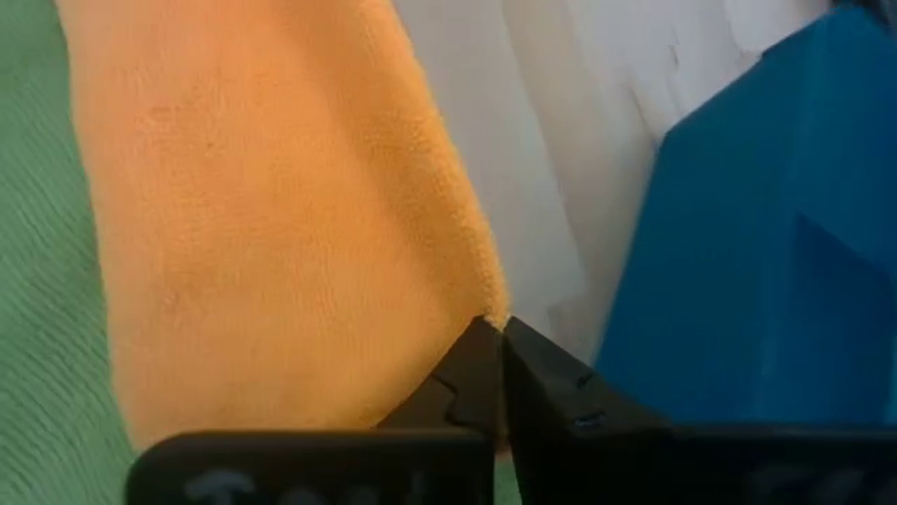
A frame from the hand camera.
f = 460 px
What's the along-axis gap between the gripper tips and the orange towel seen at x=300, y=261? I need it in centimetres. Answer: 2.7 cm.
What is the two-direction offset between the gripper axis and the orange towel seen at x=300, y=261? I need it in centimetres. Answer: 5.4 cm left, then 0.7 cm up.
Please report the distance between the fingertips and the green towel seen at x=66, y=455. I need it in centimetres. Answer: 10.8 cm.
